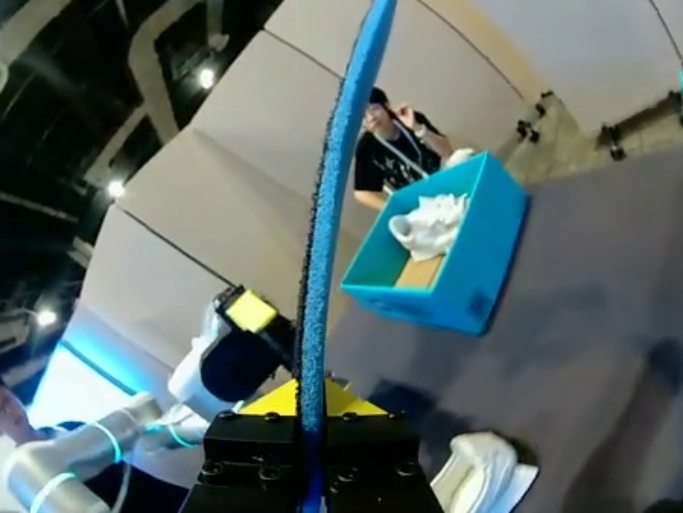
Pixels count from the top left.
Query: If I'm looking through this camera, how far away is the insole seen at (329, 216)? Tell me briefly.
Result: Depth: 84 mm.
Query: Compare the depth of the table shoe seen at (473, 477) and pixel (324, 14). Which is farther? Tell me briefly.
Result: It would be pixel (324, 14).
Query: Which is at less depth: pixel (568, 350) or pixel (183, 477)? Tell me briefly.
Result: Pixel (568, 350) is closer.
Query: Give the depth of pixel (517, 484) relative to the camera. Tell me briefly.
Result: That's 258 mm.
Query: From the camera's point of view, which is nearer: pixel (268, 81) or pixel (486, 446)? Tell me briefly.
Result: Looks like pixel (486, 446).
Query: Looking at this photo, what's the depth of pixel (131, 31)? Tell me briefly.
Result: It's 2906 mm away.
